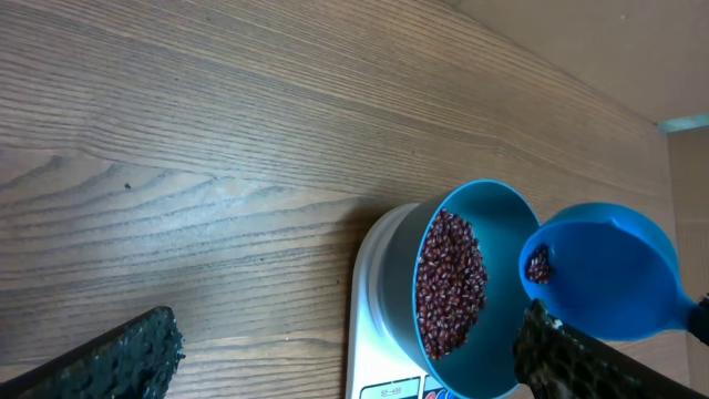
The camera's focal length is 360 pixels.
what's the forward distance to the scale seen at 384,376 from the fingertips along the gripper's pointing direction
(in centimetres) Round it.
Approx. 14cm.

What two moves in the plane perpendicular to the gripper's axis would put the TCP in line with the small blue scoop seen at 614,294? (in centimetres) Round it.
Right: 16cm / down: 8cm.

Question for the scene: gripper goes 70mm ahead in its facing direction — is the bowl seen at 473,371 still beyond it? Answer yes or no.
Yes.

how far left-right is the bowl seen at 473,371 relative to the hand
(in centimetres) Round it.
Right: 10cm.

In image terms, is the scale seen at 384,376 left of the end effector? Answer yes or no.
No.

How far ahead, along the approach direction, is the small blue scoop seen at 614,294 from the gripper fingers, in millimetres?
Approx. 107mm.

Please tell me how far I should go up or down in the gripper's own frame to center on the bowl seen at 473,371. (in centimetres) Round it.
Down: 19cm.

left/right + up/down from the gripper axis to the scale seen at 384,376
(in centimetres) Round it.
Right: 3cm / down: 20cm.

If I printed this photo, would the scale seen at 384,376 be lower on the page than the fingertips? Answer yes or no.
Yes.

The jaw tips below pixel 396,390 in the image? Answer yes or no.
No.

